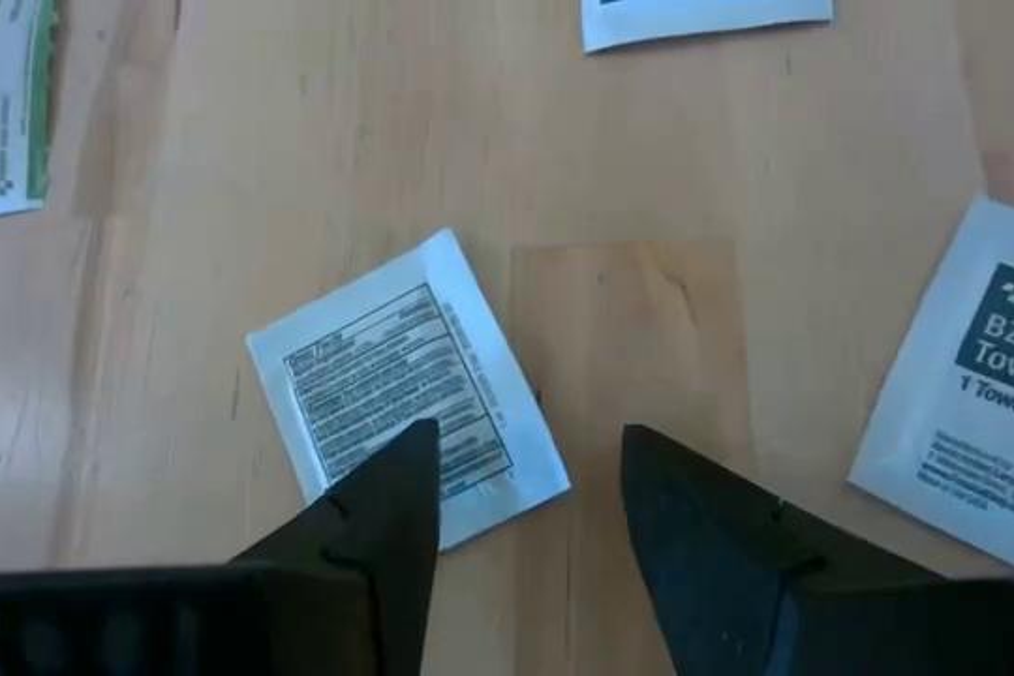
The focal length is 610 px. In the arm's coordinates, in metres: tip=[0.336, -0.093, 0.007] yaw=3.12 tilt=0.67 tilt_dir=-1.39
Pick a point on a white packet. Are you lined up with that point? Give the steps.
White packet: pixel (387, 355)
Where the gripper would land if lowered vertically: (539, 450)
Offset right in the image ≈ -0.030 m
Offset up in the image ≈ 0.019 m
Image right, in the arm's axes = (cos(yaw), sin(yaw)) = (cos(3.12), sin(3.12)) = (-1.000, 0.022)
Image up, in the arm's axes = (-sin(yaw), cos(yaw)) = (-0.022, -1.000)
Move = offset right × image right + offset up × image up = -0.030 × (-1.000, 0.022) + 0.019 × (-0.022, -1.000) = (0.030, -0.020) m
New position = tip + move = (0.336, -0.093) + (0.030, -0.020) = (0.366, -0.113) m
Length of the move = √(0.030² + (-0.020)²) = 0.036 m
Lined up (within 0.02 m)? 0.036 ≥ 0.02, so no
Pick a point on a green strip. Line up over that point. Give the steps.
Green strip: pixel (46, 38)
Where the gripper would land if lowered vertically: (539, 450)
Offset right in the image ≈ -0.130 m
Offset up in the image ≈ 0.113 m
Image right, in the arm's axes = (cos(yaw), sin(yaw)) = (cos(3.12), sin(3.12)) = (-1.000, 0.022)
Image up, in the arm's axes = (-sin(yaw), cos(yaw)) = (-0.022, -1.000)
Move = offset right × image right + offset up × image up = -0.130 × (-1.000, 0.022) + 0.113 × (-0.022, -1.000) = (0.128, -0.116) m
New position = tip + move = (0.336, -0.093) + (0.128, -0.116) = (0.464, -0.209) m
Length of the move = √(0.128² + (-0.116)²) = 0.173 m
Already lined up (within 0.02 m)? 0.173 ≥ 0.02, so no
